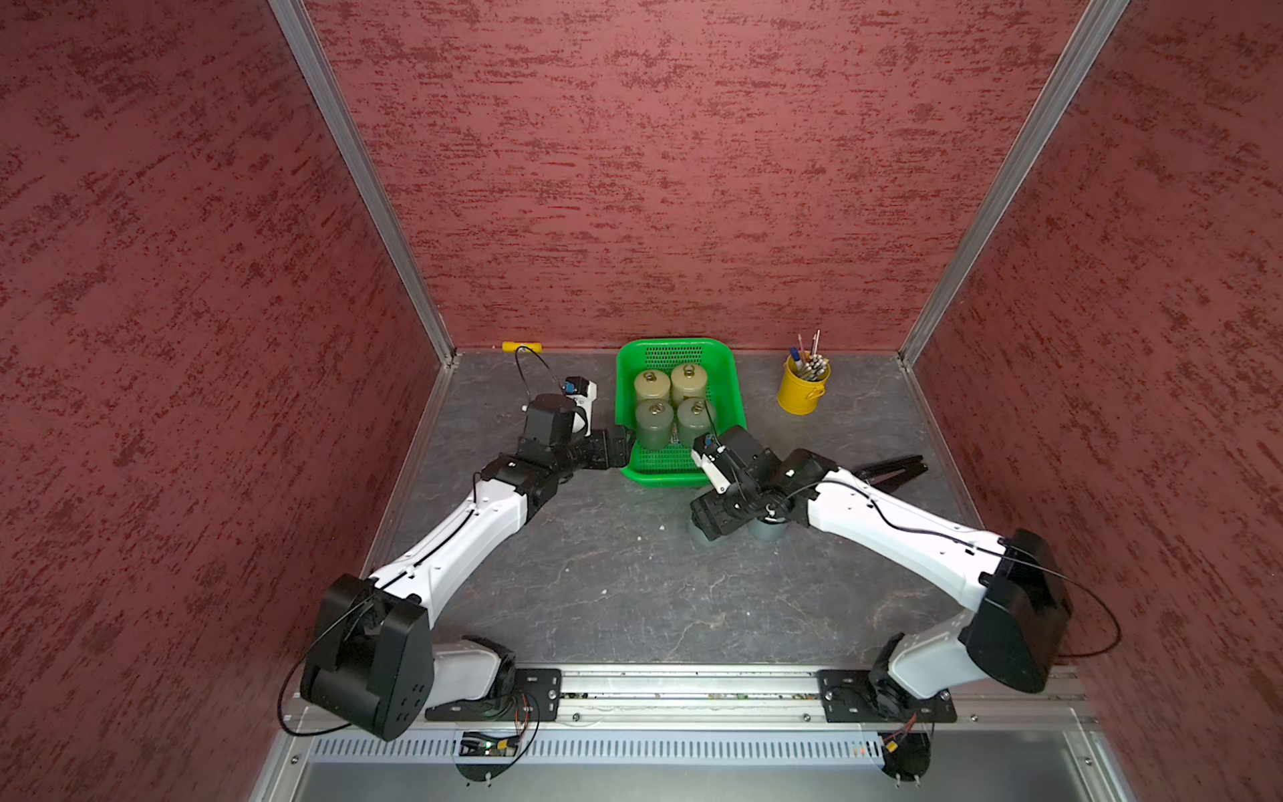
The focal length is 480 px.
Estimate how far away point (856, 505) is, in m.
0.523
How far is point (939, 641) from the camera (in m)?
0.555
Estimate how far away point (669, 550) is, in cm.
91.0
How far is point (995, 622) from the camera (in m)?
0.424
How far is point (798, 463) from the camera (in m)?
0.583
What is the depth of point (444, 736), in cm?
72.3
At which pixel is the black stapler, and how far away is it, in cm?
(903, 468), 99.8 cm
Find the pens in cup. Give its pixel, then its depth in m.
(812, 366), 0.976 m
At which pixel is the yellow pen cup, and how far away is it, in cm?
(796, 394), 106.1 cm
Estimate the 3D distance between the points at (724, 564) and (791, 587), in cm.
12.5
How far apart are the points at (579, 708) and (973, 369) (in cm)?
100.1
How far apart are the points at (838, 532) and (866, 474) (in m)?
0.502
